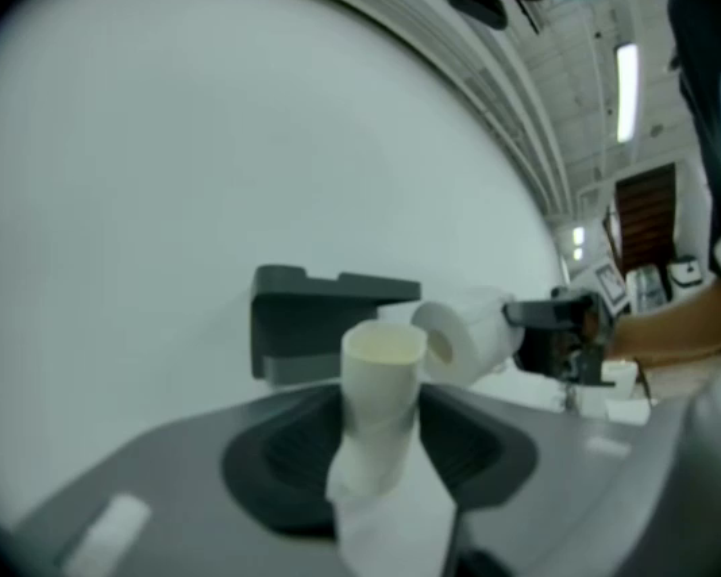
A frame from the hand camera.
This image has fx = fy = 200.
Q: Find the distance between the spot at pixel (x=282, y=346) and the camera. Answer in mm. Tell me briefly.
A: The range from the camera to the spot at pixel (x=282, y=346) is 216 millimetres.
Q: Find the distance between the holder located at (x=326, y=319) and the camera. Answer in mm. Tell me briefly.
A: The range from the camera to the holder located at (x=326, y=319) is 248 millimetres.
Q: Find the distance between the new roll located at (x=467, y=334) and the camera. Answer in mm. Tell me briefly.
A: The range from the camera to the new roll located at (x=467, y=334) is 179 millimetres.
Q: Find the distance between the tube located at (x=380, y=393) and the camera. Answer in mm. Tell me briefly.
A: The range from the camera to the tube located at (x=380, y=393) is 79 millimetres.
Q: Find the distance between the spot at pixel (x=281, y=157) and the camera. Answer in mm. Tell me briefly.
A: The range from the camera to the spot at pixel (x=281, y=157) is 255 millimetres.
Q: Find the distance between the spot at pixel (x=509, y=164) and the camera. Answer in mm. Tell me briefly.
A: The range from the camera to the spot at pixel (x=509, y=164) is 1000 millimetres.
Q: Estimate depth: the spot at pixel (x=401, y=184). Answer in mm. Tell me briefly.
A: Seen from the camera, the spot at pixel (x=401, y=184) lies at a depth of 378 millimetres.
